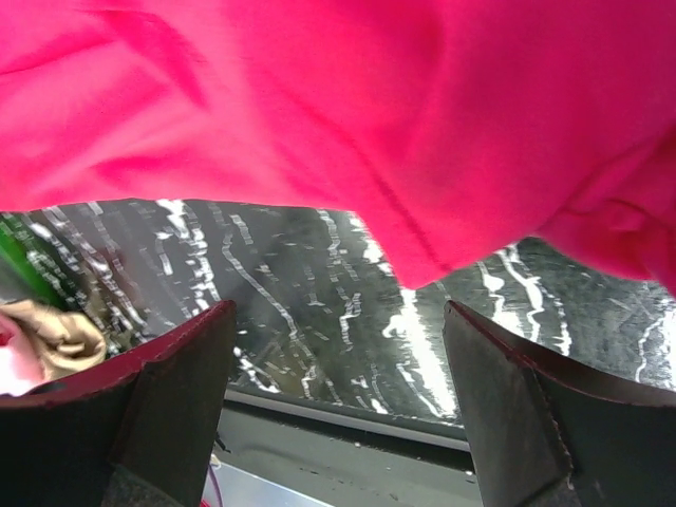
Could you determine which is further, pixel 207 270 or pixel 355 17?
pixel 207 270

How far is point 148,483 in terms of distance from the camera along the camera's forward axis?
8.5 cm

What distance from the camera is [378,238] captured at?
0.491 feet

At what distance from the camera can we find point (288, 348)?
27.7cm

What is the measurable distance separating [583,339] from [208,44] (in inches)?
6.65

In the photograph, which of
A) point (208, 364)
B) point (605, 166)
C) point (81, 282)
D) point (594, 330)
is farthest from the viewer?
point (81, 282)

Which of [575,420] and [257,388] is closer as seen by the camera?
[575,420]

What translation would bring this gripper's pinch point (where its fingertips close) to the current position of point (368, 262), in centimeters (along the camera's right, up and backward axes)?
(1.4, 1.7, -4.5)

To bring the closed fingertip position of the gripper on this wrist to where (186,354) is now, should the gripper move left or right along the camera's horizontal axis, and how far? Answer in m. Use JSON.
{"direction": "left", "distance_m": 0.038}

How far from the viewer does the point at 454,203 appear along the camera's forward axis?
0.112 metres

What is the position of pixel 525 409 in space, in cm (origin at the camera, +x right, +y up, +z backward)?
(3.8, -3.1, -8.5)

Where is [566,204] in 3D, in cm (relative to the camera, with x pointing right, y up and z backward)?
(5.2, 1.3, -9.6)

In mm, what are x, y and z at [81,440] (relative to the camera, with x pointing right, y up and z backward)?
(-40, -28, -63)

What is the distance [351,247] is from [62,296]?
42.2 cm

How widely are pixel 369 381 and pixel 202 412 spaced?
0.495ft

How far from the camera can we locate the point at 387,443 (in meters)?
0.288

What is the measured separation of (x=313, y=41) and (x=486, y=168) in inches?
2.17

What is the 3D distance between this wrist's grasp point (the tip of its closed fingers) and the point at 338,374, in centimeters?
12.9

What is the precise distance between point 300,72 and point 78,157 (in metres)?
0.165

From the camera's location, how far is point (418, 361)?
21.8 centimetres

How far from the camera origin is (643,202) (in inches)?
3.77

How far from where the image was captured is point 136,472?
0.080 metres

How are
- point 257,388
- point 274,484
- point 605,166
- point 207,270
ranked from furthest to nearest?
point 274,484 > point 257,388 > point 207,270 > point 605,166

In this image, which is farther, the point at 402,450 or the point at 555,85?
the point at 402,450

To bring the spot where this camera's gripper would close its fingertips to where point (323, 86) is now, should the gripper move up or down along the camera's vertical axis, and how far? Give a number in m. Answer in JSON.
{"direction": "up", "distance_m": 0.068}

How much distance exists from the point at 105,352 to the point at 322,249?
1.294 ft

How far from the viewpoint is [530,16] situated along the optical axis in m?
0.080
